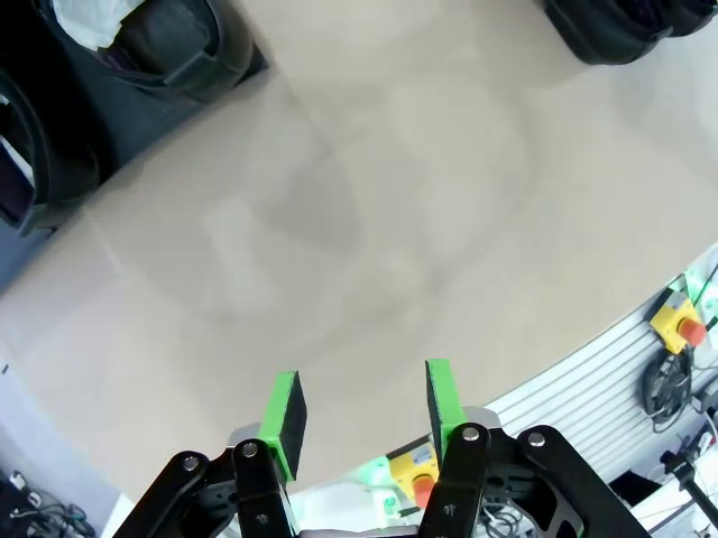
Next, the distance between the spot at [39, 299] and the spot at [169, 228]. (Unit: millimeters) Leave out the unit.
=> 192
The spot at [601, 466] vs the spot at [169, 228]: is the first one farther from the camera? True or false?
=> true
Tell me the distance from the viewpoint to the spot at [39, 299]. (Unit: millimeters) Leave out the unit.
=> 346
